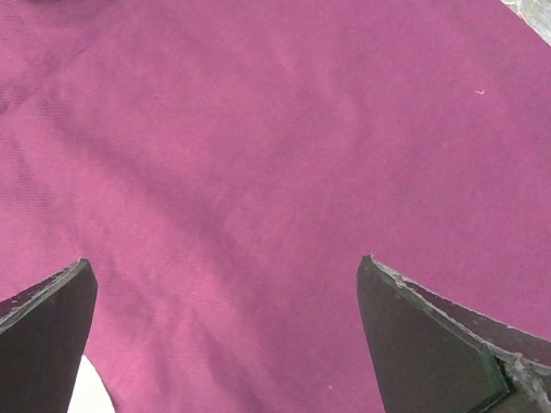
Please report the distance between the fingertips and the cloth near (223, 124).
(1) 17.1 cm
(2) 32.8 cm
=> (1)
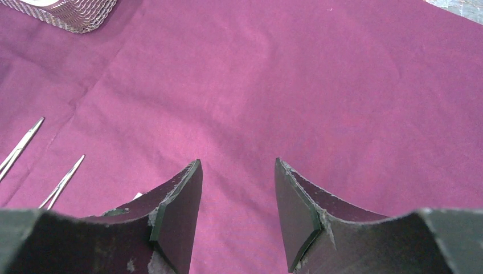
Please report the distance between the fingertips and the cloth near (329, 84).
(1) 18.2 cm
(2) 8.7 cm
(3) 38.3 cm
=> (1)
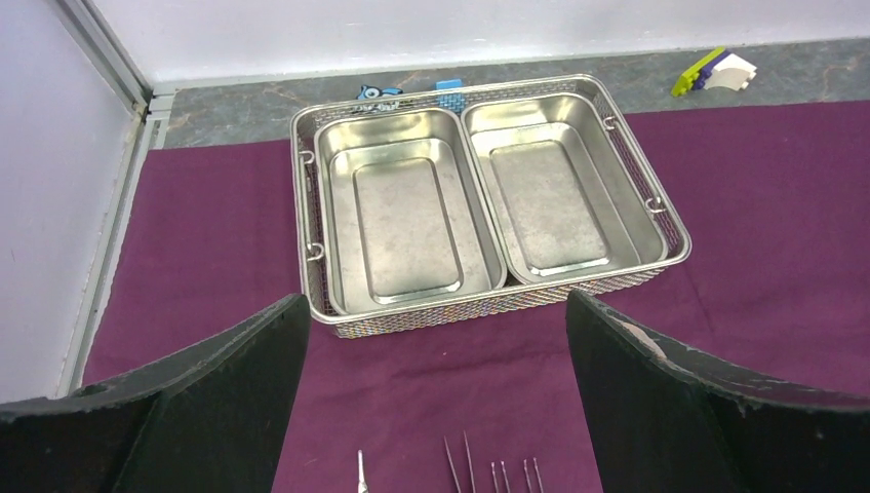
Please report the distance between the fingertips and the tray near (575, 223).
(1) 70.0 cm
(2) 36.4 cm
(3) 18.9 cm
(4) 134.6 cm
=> (2)
